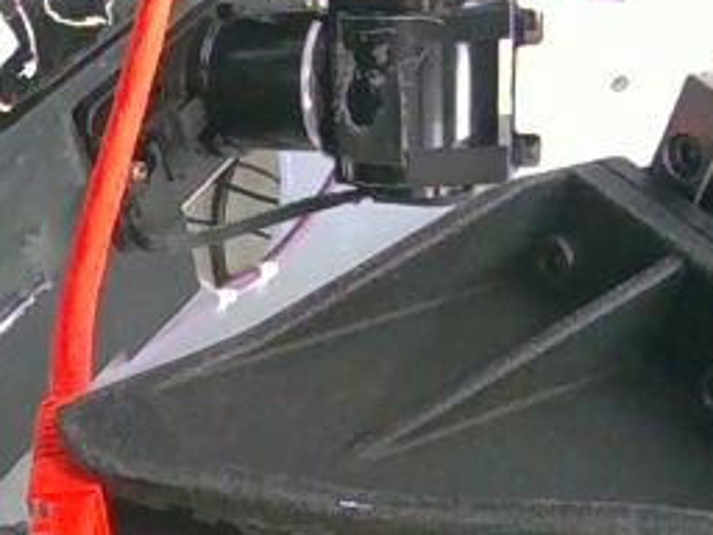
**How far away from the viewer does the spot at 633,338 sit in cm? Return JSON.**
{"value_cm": 16.3}

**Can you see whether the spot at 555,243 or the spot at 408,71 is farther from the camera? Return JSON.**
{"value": "spot at 408,71"}

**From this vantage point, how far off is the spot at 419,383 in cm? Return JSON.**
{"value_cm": 15.9}

